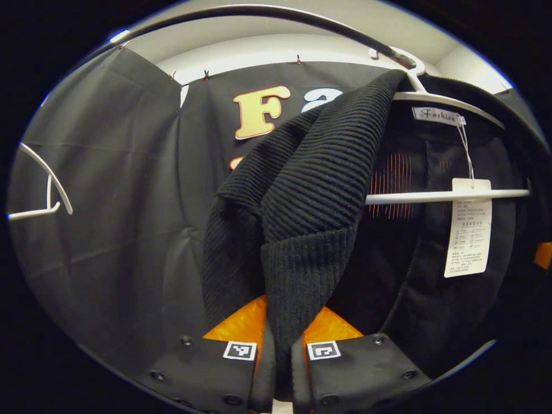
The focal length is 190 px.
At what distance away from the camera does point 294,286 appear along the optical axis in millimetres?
86

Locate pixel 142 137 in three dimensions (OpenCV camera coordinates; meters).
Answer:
(-0.628, -0.369, 0.634)

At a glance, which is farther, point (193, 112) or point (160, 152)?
point (193, 112)

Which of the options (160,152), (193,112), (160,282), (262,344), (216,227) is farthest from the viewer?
(193,112)

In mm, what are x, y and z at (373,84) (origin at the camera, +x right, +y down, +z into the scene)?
(66, -97, 86)

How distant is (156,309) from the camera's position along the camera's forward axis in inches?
21.75

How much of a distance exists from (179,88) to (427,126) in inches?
56.02

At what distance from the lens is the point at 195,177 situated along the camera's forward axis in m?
0.920

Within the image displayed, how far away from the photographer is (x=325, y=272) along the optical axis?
83mm

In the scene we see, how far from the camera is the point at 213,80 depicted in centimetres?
91.7

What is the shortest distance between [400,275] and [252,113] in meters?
0.980

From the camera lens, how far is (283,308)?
8.6 cm

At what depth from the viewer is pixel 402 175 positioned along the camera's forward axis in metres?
0.114

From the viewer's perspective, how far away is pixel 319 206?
0.084 m

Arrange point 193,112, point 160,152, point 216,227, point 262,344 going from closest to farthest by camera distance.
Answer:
point 262,344, point 216,227, point 160,152, point 193,112

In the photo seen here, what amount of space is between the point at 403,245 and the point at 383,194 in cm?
5.2

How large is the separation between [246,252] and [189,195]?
919 millimetres

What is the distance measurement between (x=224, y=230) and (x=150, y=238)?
0.736 m

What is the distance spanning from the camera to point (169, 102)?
2.647 feet

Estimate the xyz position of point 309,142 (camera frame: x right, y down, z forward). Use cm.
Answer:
(2.0, -4.5, 10.5)

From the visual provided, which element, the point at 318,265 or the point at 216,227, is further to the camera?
the point at 216,227

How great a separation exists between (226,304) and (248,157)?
0.126 meters

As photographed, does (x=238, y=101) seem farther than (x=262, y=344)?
Yes
